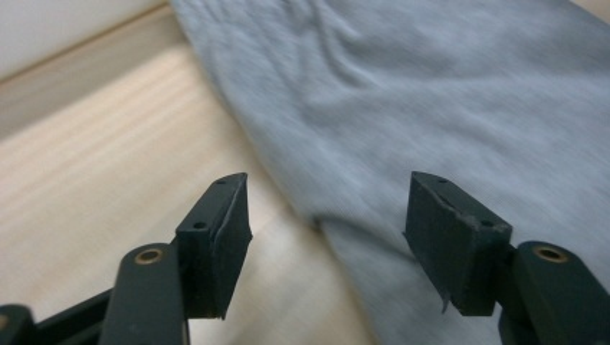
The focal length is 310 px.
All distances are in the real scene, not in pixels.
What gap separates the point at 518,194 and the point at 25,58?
0.239m

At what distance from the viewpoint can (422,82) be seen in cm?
16.8

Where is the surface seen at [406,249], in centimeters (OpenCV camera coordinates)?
(3.3, 2.5, 10.3)

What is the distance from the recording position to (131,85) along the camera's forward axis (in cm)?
16.2

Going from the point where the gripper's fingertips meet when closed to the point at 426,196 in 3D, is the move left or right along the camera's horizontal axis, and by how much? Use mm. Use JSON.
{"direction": "right", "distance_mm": 24}

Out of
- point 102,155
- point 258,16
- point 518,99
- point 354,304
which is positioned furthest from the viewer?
point 258,16

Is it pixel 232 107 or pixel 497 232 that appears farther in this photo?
pixel 232 107

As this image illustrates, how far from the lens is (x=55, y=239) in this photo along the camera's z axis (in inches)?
4.72

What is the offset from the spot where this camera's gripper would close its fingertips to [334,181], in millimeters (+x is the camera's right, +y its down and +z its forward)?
(2, -4, 8)

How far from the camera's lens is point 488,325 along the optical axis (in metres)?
0.094

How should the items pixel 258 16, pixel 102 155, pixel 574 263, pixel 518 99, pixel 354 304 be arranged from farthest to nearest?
pixel 258 16, pixel 518 99, pixel 102 155, pixel 354 304, pixel 574 263

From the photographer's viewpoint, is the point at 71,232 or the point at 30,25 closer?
the point at 71,232

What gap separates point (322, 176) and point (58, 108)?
0.135m

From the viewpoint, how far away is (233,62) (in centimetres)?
16.8

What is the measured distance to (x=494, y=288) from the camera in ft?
0.228

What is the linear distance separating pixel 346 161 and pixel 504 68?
0.115 metres

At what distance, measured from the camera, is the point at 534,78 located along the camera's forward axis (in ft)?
0.563

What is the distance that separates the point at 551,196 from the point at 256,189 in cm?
12.1

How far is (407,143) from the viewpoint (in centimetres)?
14.4

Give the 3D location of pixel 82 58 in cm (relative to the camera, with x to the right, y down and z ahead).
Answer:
(-12.2, -6.3, 17.0)

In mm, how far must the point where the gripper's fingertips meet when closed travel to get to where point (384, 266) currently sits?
31

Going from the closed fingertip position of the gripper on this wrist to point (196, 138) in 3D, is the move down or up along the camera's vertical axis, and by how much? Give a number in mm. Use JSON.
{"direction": "up", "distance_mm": 24}

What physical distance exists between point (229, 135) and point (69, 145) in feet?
0.236

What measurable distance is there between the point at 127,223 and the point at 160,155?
33 mm

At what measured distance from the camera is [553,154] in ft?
0.473

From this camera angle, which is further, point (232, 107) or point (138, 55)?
point (138, 55)

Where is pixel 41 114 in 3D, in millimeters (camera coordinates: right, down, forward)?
(-127, -28, 149)
